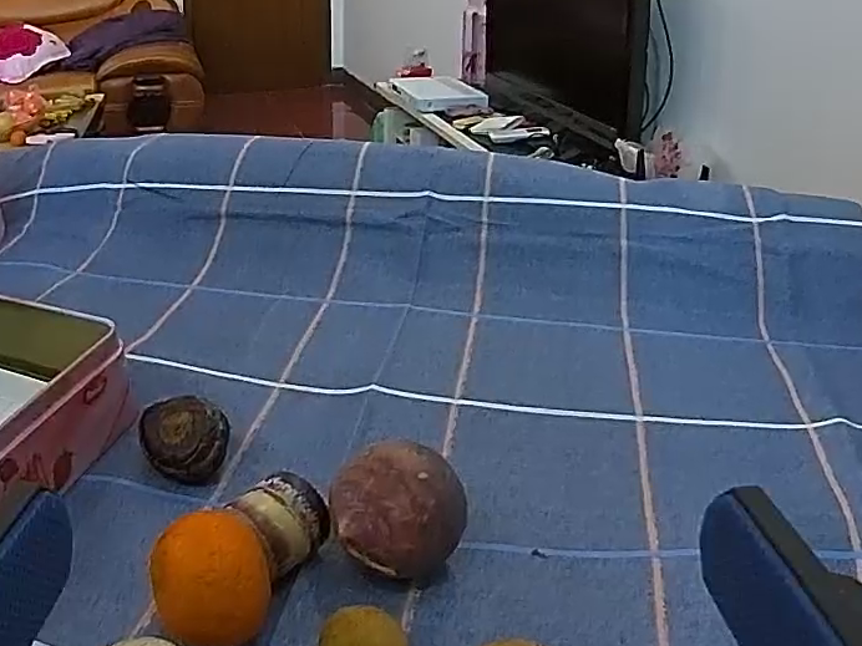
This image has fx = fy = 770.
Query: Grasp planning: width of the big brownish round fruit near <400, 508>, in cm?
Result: roughly 4.9 centimetres
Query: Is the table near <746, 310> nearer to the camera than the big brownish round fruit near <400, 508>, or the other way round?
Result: the big brownish round fruit
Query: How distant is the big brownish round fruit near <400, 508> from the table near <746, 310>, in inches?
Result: roughly 11.6 inches
